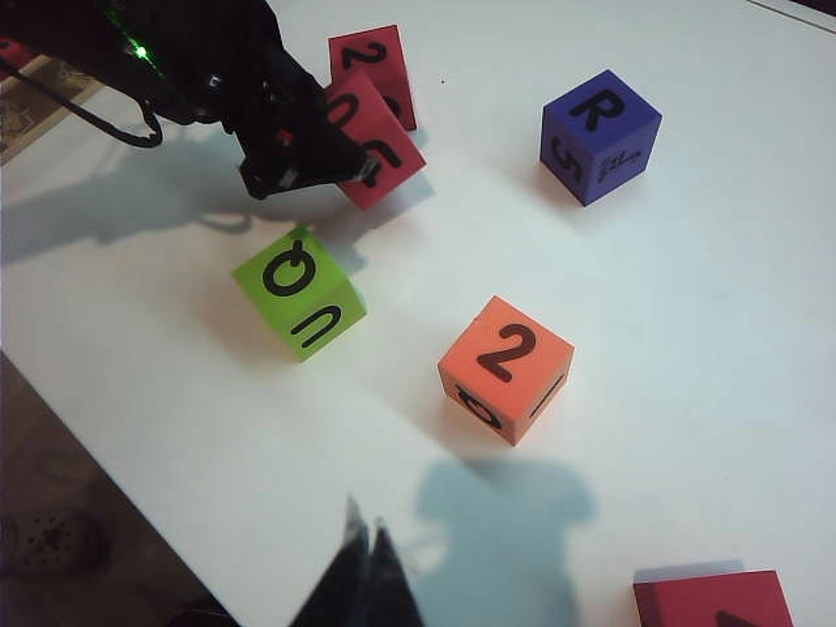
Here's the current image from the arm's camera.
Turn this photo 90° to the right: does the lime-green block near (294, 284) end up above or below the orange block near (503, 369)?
above
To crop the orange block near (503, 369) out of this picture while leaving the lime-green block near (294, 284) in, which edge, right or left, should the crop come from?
right
